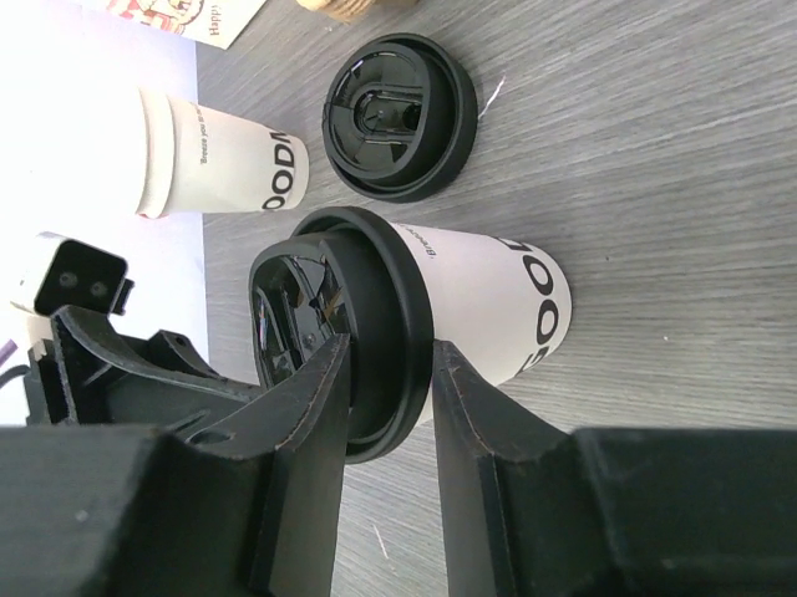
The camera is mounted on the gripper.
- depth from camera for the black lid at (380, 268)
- 14.5 centimetres
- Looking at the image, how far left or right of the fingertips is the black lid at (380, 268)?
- left by 0.3 centimetres
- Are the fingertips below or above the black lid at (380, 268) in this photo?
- below
